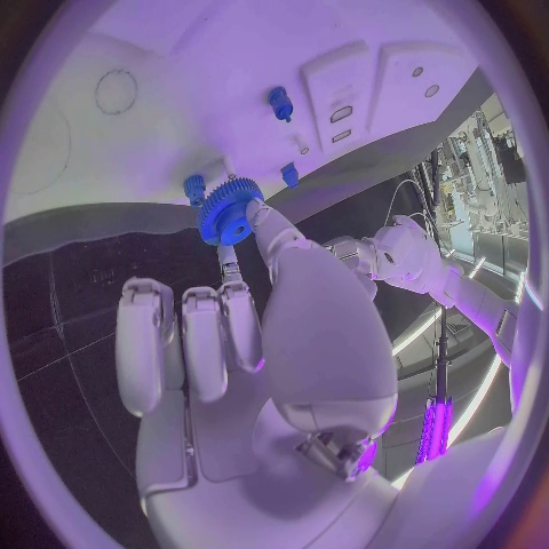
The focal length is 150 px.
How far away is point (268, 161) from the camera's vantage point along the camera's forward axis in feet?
0.550

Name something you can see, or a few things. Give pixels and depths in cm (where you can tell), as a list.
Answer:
- small blue peg (195, 184): 13.1 cm
- gear (229, 213)

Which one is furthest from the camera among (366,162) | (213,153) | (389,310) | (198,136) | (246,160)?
(389,310)

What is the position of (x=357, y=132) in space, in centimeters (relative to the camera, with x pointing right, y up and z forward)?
(10.7, 13.8, 13.9)

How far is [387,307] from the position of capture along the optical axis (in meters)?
0.986

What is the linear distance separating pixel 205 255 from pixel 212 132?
0.722m

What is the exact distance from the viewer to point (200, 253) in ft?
2.401

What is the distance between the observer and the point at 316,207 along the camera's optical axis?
0.519 m

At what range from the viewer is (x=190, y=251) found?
68.9 centimetres

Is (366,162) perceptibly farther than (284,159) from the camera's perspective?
Yes

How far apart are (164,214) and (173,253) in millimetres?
543

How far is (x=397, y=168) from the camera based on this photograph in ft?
1.121

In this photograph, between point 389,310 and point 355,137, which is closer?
point 355,137

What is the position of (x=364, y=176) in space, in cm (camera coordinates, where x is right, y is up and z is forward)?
(26.1, 21.5, 34.6)

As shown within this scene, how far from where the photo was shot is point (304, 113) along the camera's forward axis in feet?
0.358

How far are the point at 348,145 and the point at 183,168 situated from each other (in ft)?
0.713

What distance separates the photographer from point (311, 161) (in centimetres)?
20.1

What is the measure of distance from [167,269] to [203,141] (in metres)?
0.635
